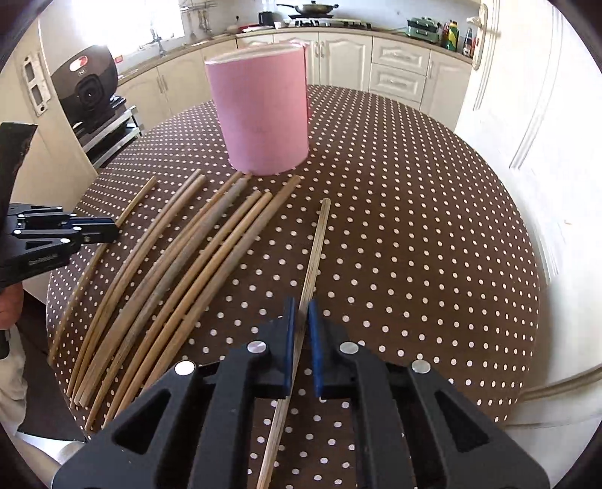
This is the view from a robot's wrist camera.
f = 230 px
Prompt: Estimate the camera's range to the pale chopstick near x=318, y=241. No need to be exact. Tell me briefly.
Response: 0.15 meters or so.

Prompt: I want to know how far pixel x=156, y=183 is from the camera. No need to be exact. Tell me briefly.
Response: Pixel x=156, y=183 sits about 0.21 meters away.

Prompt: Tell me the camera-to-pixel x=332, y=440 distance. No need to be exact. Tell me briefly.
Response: Approximately 0.09 meters.

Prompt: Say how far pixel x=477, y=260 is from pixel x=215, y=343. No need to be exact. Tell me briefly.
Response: Somewhere around 0.19 meters.

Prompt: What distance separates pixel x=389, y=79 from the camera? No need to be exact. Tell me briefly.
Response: 1.23 meters from the camera.

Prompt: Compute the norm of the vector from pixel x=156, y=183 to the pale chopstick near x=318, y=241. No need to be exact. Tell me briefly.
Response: Close to 0.18 meters.

